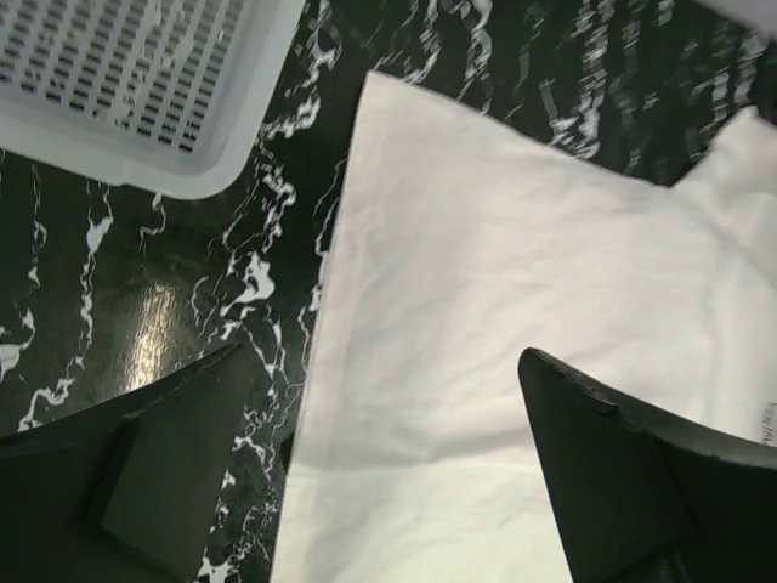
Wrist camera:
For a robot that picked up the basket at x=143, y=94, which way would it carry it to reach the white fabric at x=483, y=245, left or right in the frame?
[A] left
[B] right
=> B
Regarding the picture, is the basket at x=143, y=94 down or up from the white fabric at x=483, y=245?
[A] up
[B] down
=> A
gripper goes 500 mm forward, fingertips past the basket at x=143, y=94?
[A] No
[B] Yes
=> B
